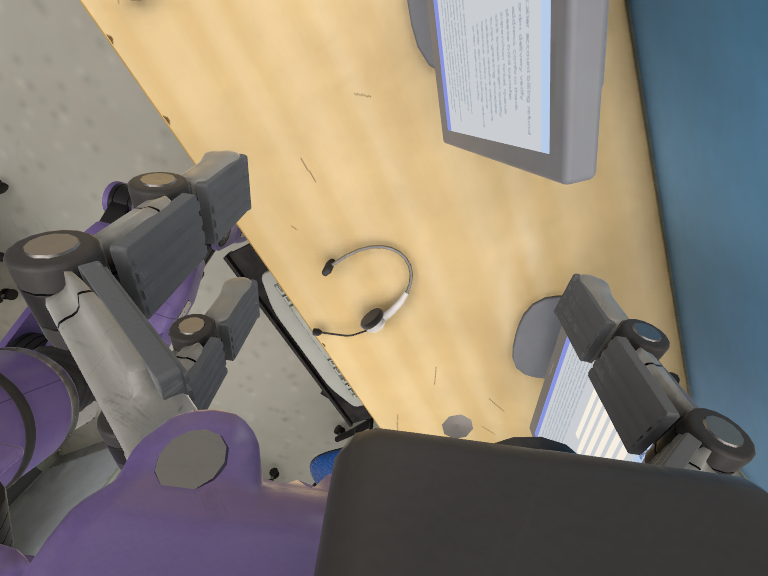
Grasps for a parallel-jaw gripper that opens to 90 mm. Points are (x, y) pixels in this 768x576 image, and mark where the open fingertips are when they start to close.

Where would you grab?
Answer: [[380, 298], [410, 305]]

